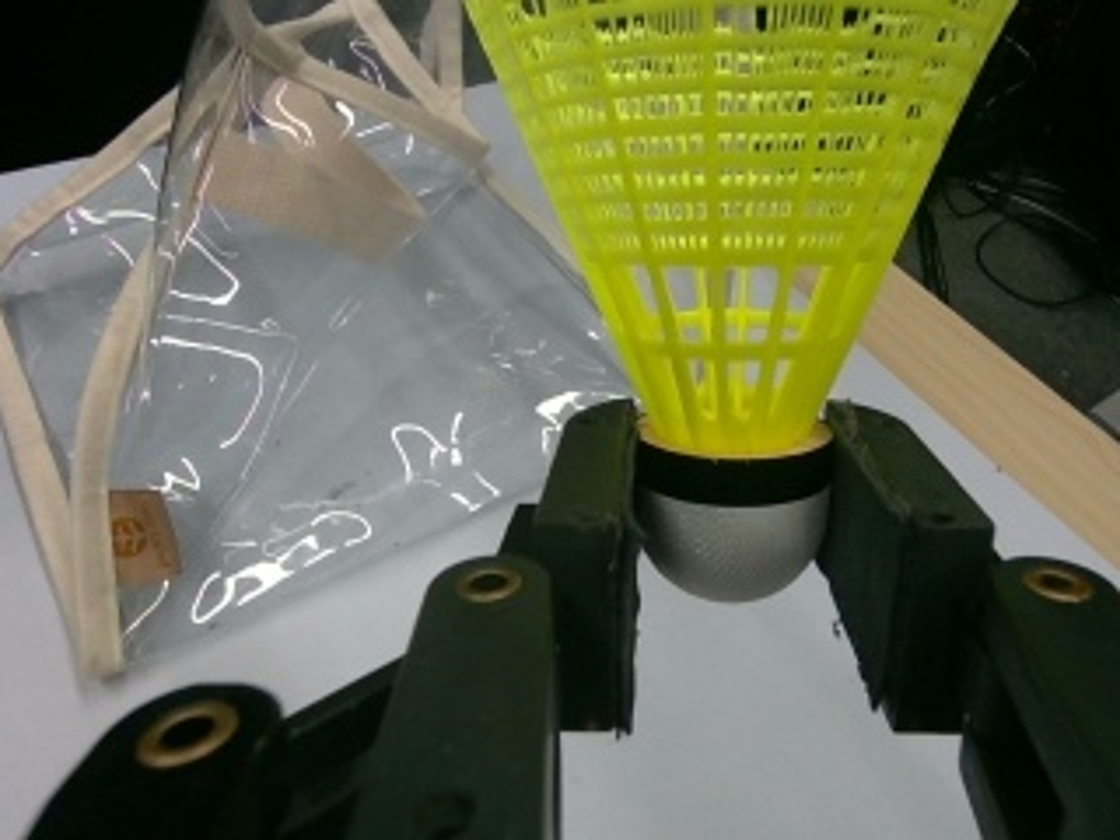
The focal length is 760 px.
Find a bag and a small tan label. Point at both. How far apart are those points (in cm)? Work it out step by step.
Bag: at (295, 351), depth ≈ 33.5 cm
Small tan label: at (145, 547), depth ≈ 24.6 cm
Offset across the image ≈ 7.2 cm
Depth offset = 33.5 - 24.6 = 8.9 cm
Distance = √(offset across the image² + depth offset²) = √(7.2² + 8.9²) = 11.4 cm
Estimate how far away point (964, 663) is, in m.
0.075
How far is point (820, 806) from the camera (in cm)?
24.9
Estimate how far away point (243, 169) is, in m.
0.247
